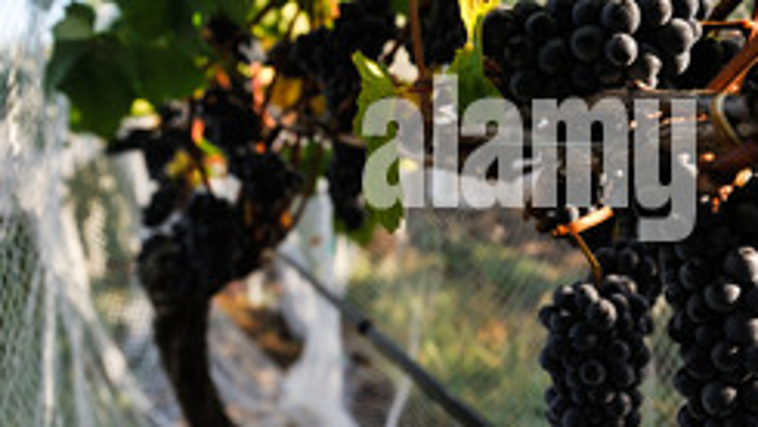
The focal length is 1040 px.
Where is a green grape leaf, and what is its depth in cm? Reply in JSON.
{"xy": [388, 137], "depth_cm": 50.6}
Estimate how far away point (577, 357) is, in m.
0.519
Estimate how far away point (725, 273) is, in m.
0.428
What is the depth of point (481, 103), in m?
0.465
